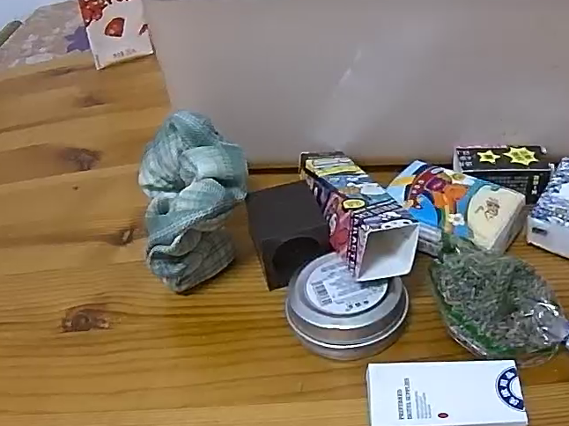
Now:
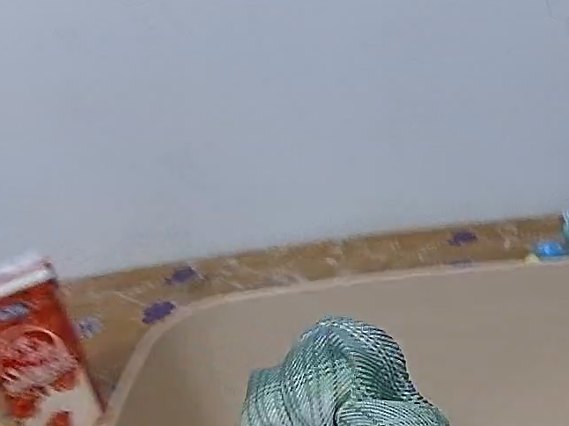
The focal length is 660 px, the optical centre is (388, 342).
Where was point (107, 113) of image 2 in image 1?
out of view
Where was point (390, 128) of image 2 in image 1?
out of view
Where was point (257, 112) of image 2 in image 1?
out of view
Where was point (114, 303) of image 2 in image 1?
out of view
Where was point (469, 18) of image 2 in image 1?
out of view
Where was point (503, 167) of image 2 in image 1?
out of view
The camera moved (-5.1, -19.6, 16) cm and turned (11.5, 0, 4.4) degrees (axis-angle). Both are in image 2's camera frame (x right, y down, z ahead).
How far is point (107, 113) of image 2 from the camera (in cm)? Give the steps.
Same point in image 1: out of view, so can't triangulate
Depth ≈ 48.2 cm
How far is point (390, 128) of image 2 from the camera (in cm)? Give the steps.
Same point in image 1: out of view, so can't triangulate
Depth ≈ 53.1 cm
